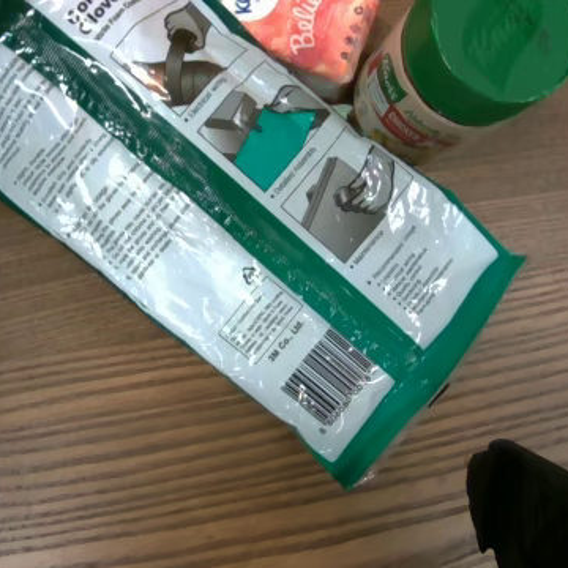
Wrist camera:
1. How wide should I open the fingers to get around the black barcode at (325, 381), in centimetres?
Just about 2.9 cm.
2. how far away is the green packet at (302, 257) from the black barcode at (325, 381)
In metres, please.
Straight line: 0.057 m.
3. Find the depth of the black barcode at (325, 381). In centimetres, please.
That's 23.1 cm.
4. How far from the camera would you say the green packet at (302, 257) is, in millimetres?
It's 224 mm away.
